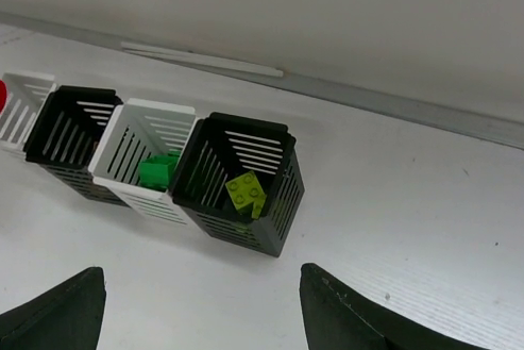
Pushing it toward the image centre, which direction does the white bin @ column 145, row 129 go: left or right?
Right.
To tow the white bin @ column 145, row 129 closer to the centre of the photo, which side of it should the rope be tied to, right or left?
Right.
